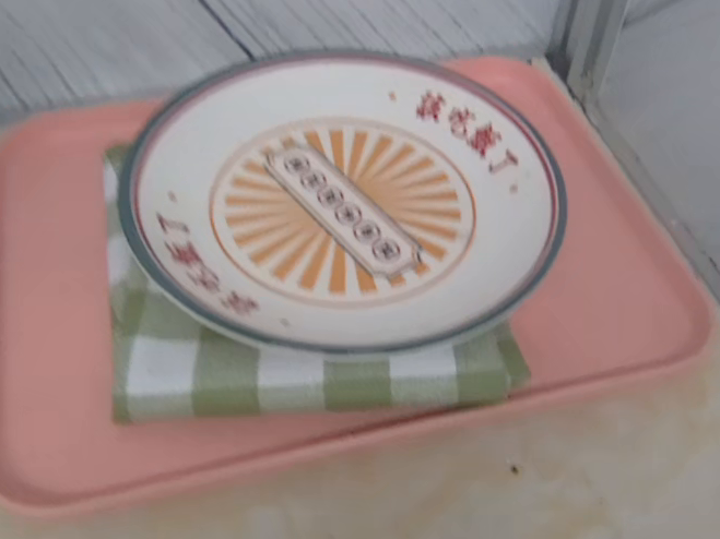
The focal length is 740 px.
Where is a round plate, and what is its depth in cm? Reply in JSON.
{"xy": [347, 198], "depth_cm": 32.9}
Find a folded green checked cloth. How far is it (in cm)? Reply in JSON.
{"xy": [301, 383], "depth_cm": 27.2}
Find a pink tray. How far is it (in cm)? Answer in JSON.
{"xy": [52, 345], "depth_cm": 29.9}
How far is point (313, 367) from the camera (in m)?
0.275
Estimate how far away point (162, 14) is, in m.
0.401
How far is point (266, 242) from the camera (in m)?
0.313
